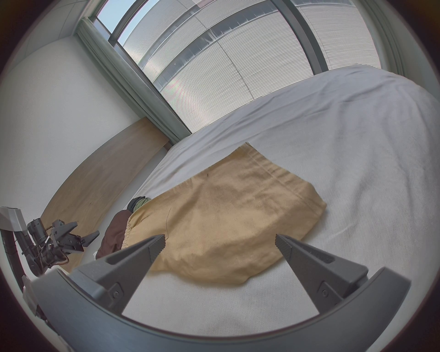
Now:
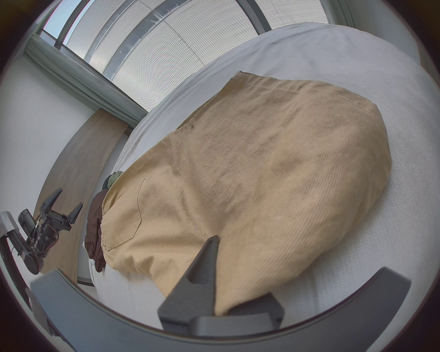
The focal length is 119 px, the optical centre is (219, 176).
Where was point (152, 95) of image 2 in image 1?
[198, 117]
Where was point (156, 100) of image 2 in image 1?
[200, 122]
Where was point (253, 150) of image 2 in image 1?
moved
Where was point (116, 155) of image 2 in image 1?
[151, 167]
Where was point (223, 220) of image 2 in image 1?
moved
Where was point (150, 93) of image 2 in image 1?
[196, 114]
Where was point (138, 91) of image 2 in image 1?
[185, 109]
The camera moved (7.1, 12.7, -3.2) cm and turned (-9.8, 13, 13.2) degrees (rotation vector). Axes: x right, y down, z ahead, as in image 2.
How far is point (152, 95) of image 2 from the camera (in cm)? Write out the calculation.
In image 1: (198, 117)
Lens distortion: too large to triangulate
Depth by eye ~ 96.4 cm
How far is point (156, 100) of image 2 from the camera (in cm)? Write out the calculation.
In image 1: (200, 122)
Lens distortion: too large to triangulate
Depth by eye ~ 101.0 cm
